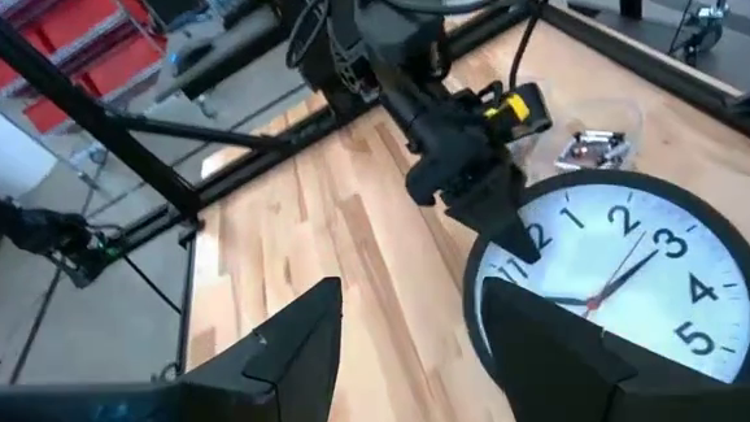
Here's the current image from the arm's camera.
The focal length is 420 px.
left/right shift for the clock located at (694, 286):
Right 19 cm
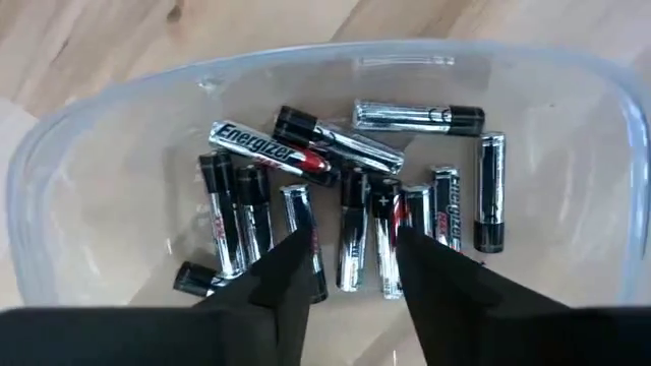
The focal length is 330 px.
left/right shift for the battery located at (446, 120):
Right 3 cm
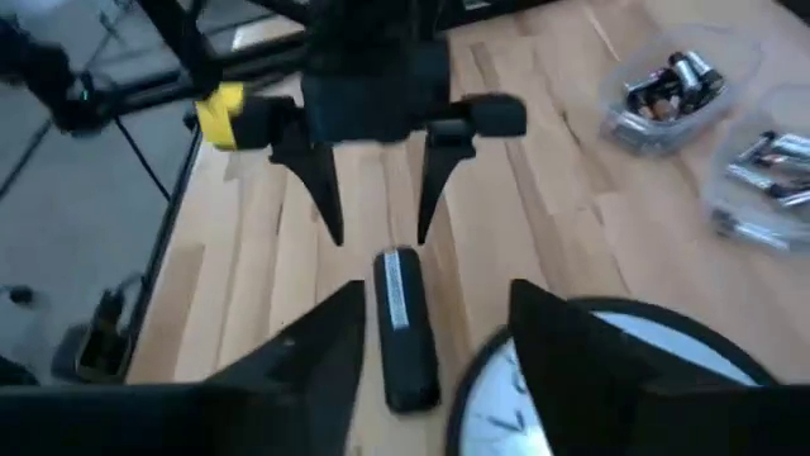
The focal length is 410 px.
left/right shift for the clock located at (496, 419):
Right 5 cm
